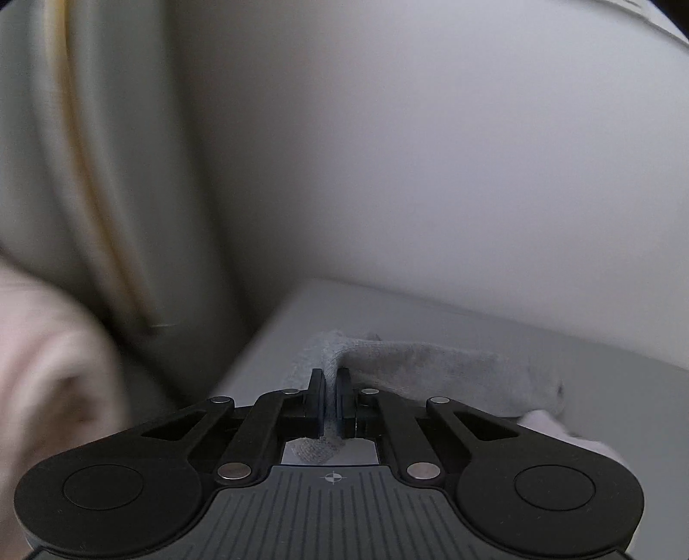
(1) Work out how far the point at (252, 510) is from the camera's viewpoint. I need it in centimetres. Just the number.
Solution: 4.6
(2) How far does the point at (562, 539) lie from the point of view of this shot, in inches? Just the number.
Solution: 1.5
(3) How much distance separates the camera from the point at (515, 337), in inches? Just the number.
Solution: 12.4
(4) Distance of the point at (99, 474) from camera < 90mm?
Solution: Yes
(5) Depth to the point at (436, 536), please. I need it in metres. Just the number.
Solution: 0.043
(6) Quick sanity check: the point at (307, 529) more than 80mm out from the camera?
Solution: No
